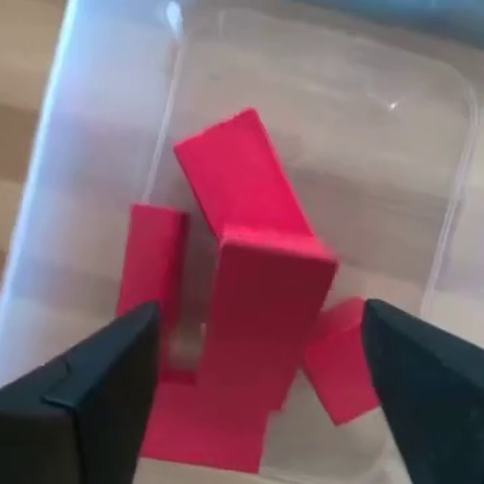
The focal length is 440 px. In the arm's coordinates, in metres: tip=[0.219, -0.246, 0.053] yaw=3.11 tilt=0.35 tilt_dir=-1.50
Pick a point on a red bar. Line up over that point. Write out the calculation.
Red bar: at (273, 291)
Going straight down, the gripper lands at: (265, 313)
Offset right in the image ≈ 0.002 m
Offset up in the image ≈ 0.006 m
Image right, in the arm's axes = (cos(yaw), sin(yaw)) = (cos(3.11), sin(3.11)) = (-1.000, 0.032)
Image up, in the arm's axes = (-sin(yaw), cos(yaw)) = (-0.032, -1.000)
Move = offset right · image right + offset up · image up = 0.002 · (-1.000, 0.032) + 0.006 · (-0.032, -1.000) = (-0.002, -0.006) m
Target = tip + move = (0.219, -0.246) + (-0.002, -0.006) = (0.217, -0.252) m
Length of the move = √((-0.002)² + (-0.006)²) = 0.006 m
Lined up to begin with (within 0.02 m)? 0.006 < 0.02, so yes
